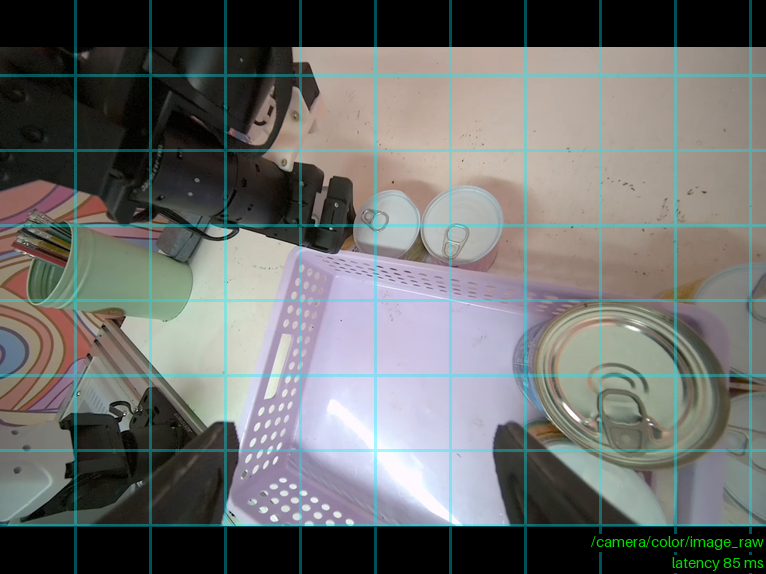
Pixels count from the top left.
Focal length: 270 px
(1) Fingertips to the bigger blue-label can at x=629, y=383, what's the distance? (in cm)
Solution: Approximately 16.2 cm.
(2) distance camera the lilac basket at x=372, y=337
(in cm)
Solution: I'd estimate 32.9 cm.
